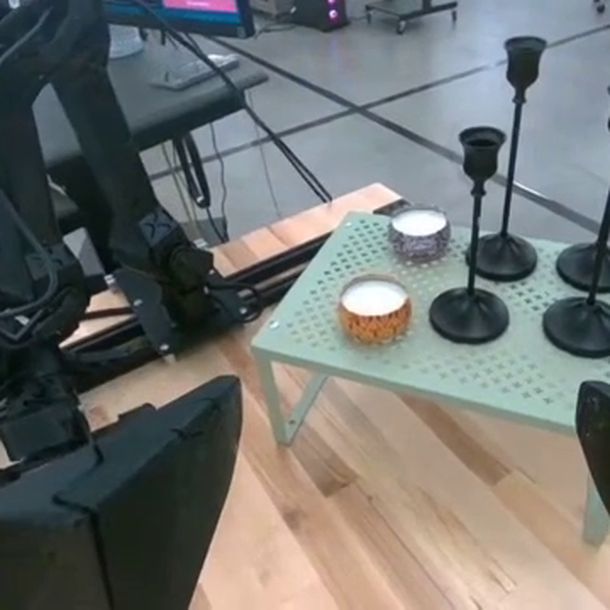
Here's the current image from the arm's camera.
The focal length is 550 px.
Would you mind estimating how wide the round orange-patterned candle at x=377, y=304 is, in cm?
6.1 cm

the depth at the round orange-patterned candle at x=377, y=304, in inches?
18.1 in

